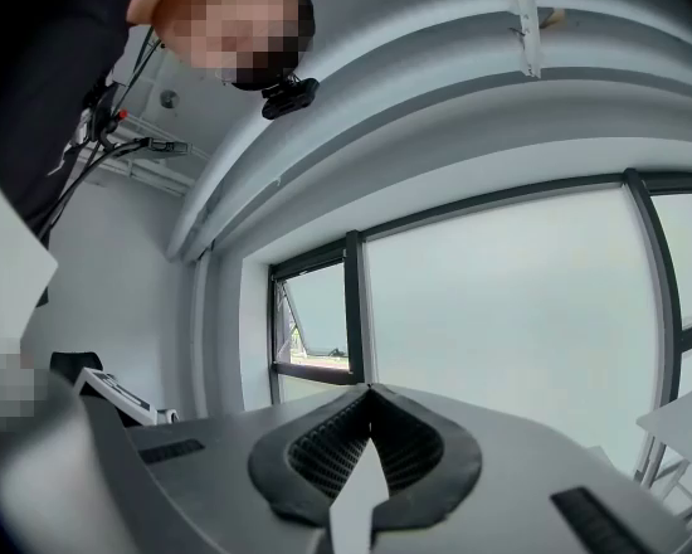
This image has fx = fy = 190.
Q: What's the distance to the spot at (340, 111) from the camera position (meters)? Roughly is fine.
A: 0.61 meters.
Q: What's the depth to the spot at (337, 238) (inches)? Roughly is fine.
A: 49 inches.
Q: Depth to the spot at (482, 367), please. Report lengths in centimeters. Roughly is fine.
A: 69 centimeters.
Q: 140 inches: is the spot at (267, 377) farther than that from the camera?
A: No.
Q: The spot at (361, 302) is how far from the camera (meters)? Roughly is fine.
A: 1.06 meters.
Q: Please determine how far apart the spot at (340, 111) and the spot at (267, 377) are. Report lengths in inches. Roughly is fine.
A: 70 inches.
